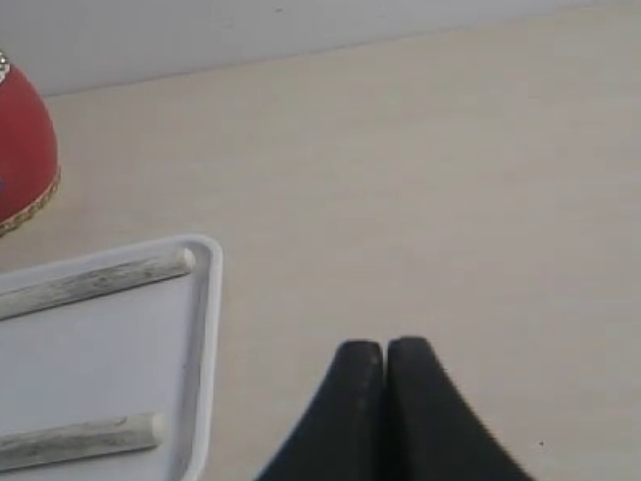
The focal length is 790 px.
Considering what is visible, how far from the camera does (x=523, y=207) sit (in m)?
0.439

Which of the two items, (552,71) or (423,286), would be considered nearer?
(423,286)

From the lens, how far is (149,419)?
1.200 ft

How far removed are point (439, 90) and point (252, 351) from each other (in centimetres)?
26.5

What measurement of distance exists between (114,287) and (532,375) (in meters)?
0.240

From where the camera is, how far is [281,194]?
504 mm

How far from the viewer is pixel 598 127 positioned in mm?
485

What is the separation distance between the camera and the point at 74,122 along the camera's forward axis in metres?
0.659

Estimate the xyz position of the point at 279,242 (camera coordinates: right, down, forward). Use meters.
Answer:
(-0.024, 0.001, 0.463)

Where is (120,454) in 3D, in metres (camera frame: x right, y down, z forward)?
(-0.087, 0.093, 0.364)

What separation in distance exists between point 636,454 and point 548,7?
42.7 centimetres

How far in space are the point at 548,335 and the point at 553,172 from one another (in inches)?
5.20

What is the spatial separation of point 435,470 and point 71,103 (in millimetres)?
664

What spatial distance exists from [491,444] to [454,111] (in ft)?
1.548

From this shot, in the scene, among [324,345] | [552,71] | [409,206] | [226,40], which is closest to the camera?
[324,345]

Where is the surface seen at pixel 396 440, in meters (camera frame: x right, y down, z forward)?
(0.009, 0.024, 0.097)

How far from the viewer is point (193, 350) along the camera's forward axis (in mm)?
404

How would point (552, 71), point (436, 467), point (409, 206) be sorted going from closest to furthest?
point (436, 467)
point (409, 206)
point (552, 71)

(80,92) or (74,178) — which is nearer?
(74,178)

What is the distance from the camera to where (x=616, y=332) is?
0.353 metres

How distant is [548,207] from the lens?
17.05 inches

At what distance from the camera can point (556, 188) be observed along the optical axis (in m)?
0.446

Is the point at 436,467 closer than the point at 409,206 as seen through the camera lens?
Yes
